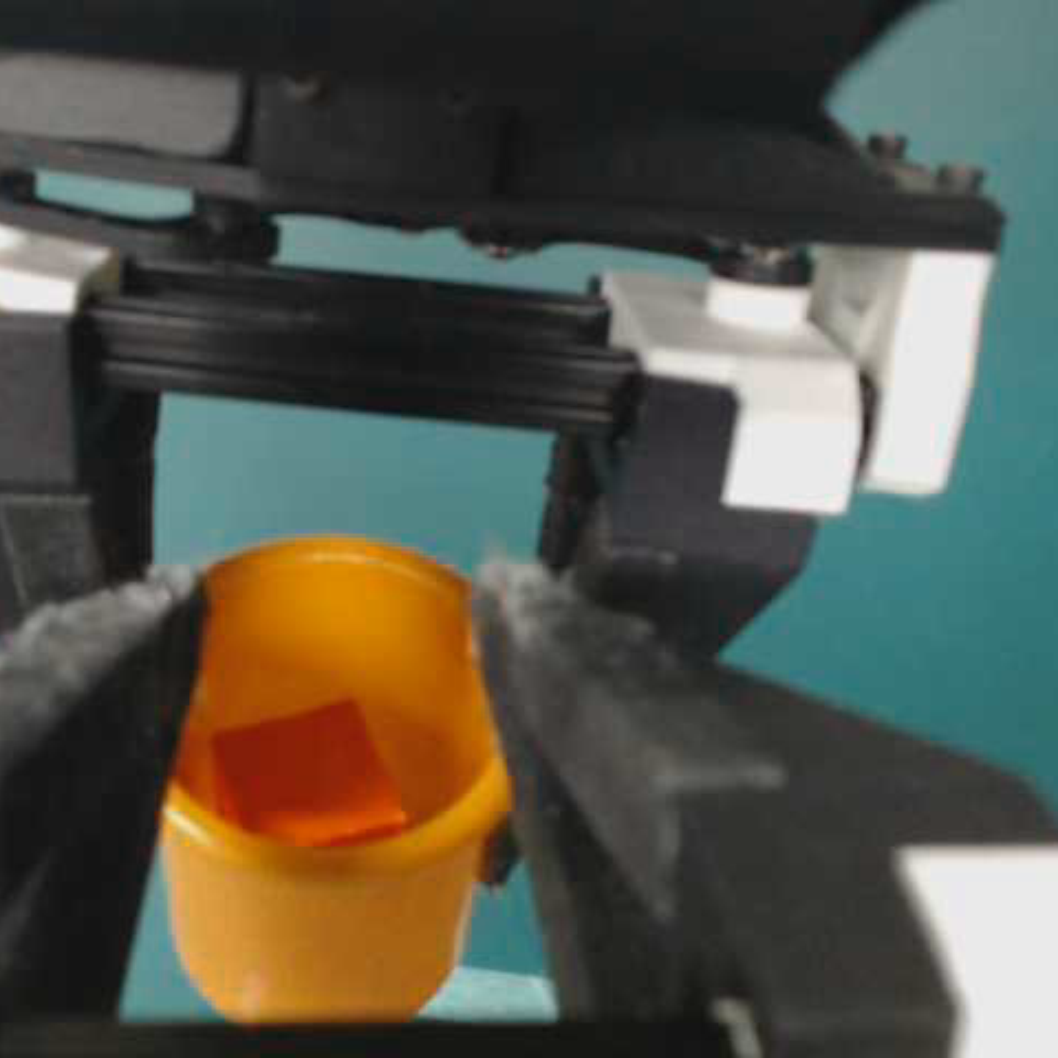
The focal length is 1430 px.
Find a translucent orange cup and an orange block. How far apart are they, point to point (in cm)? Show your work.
Translucent orange cup: at (349, 931), depth: about 14.5 cm
Orange block: at (305, 781), depth: about 15.9 cm
Gap across the image: about 1.4 cm
Depth gap = 15.9 - 14.5 = 1.4 cm
Total distance = sqrt(gap across the image^2 + depth gap^2) = sqrt(1.4^2 + 1.4^2) = 2.0 cm
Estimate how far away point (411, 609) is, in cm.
17.3
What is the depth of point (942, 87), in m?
0.471
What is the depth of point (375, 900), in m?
0.142
